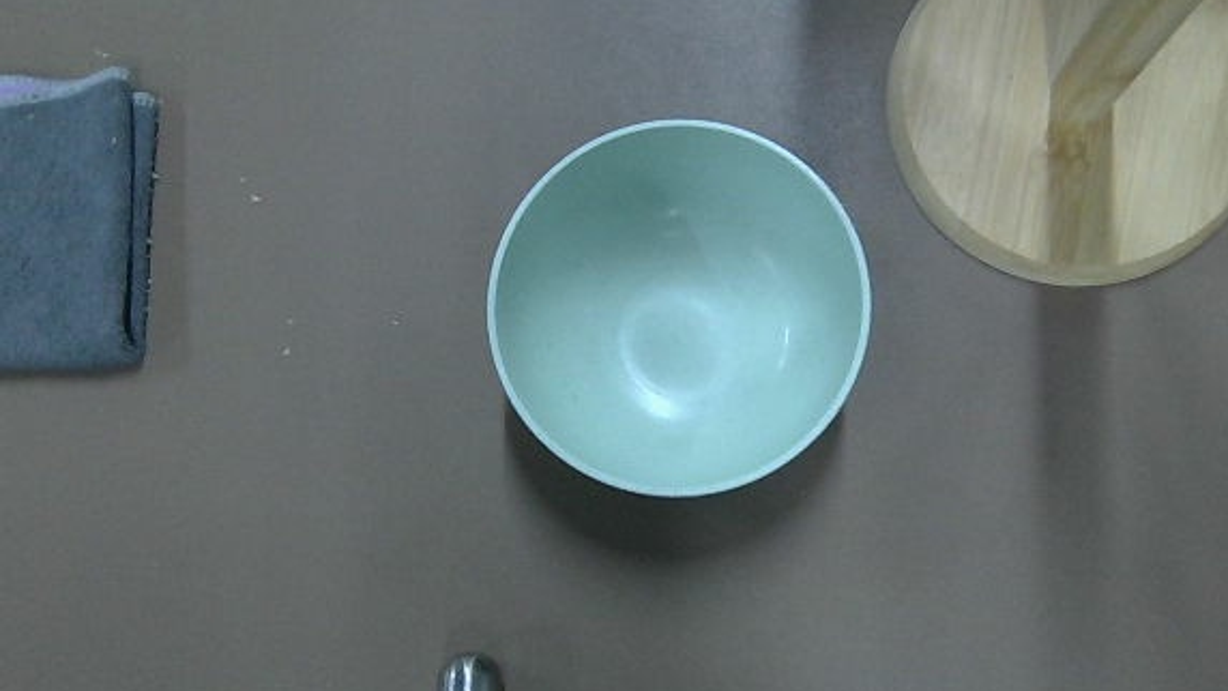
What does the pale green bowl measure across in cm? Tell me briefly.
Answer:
13 cm or so.
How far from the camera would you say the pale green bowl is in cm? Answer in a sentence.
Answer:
The depth is 40 cm.
